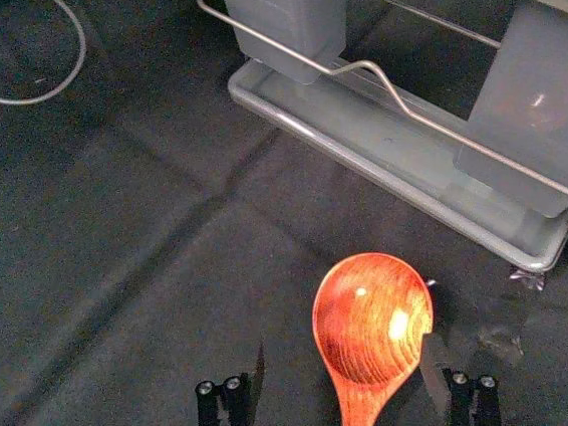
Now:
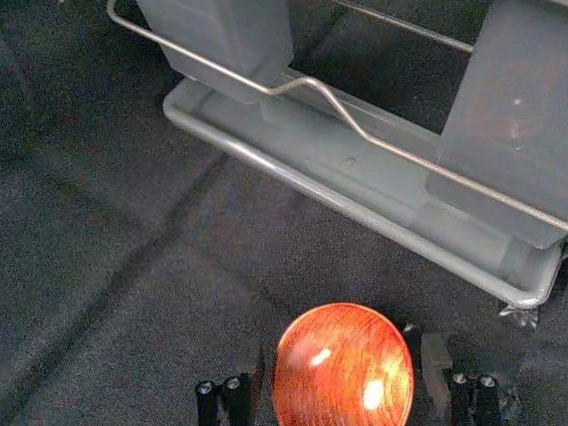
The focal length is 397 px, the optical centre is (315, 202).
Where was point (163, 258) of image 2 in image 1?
[222, 212]
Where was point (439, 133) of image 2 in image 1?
[466, 118]
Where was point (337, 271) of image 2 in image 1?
[371, 232]
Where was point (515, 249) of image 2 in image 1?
[529, 222]
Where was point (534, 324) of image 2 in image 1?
[540, 287]
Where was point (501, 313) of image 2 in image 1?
[511, 277]
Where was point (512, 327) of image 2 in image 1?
[520, 289]
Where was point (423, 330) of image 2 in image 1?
[444, 286]
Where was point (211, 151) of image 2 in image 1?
[265, 125]
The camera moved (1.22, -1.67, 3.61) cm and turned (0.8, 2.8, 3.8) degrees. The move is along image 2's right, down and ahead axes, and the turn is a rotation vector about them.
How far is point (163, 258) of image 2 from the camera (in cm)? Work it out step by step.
Match in image 1: (222, 212)
Lens distortion: small
Without the rotation = (222, 212) rotated by (-0.8, -2.8, -3.8) degrees = (202, 225)
Parallax in x = 202 − 163 = 39 px
Pixels from centre = 202 − 315 = -113 px
Depth = (focal length × move right − pixels from centre × move ahead) / parallax = (397 × 1.22 − (-113) × 3.61) / 39 = (484.34 − (-407.93)) / 39 = 892.27 / 39 = 22.9 cm
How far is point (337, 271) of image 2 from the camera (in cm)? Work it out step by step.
Match in image 1: (371, 232)
Lens distortion: small
Without the rotation = (371, 232) rotated by (-0.8, -2.8, -3.8) degrees = (353, 234)
Parallax in y = 234 − 271 = -37 px
Pixels from centre = 234 − 202 = 32 px
Depth = (focal length × move down − pixels from centre × move ahead) / parallax = (397 × (-1.67) − 32 × 3.61) / (-37) = (-662.99 − 115.52) / (-37) = -778.51 / (-37) = 21.0 cm
